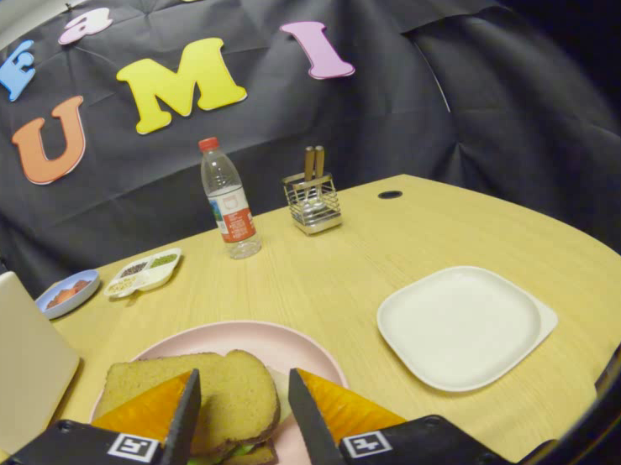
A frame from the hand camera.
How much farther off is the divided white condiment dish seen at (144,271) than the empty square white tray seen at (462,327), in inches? 10.3
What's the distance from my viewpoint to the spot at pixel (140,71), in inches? 22.8
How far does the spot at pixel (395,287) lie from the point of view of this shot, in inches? 11.3
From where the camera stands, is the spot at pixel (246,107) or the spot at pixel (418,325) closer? spot at pixel (418,325)
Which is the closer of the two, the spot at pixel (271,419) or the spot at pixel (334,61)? spot at pixel (271,419)
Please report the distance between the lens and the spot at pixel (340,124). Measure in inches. 32.0
